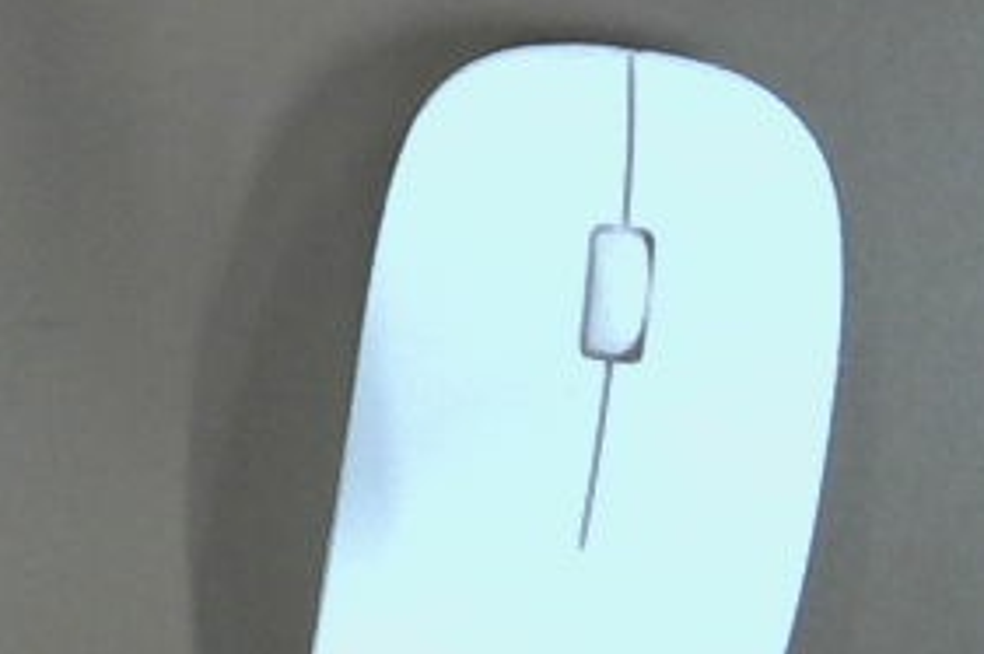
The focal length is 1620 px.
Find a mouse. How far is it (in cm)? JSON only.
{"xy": [586, 435], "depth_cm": 19.8}
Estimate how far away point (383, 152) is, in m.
0.202
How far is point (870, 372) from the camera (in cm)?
21.0
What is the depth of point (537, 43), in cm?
19.9
